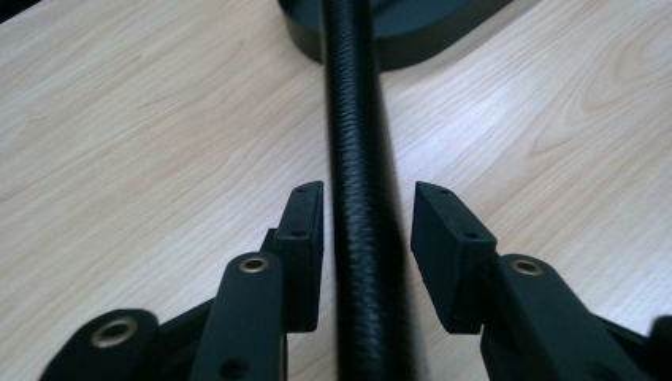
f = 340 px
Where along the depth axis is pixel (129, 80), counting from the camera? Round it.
roughly 29cm
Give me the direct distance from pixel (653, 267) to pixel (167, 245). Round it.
roughly 26cm
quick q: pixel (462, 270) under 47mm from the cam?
no
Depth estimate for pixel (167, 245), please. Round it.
roughly 21cm
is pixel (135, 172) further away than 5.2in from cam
yes
